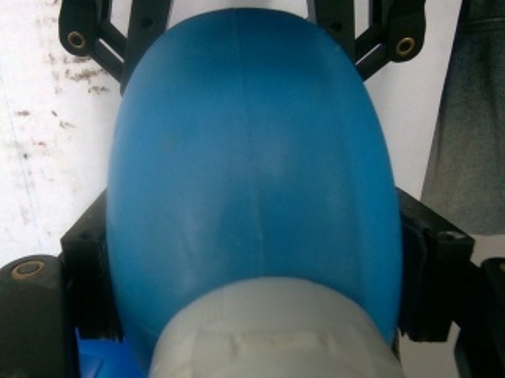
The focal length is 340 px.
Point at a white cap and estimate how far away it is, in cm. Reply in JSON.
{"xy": [270, 326], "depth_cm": 5.1}
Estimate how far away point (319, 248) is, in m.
0.06
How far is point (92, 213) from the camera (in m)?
0.09
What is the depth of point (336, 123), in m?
0.07
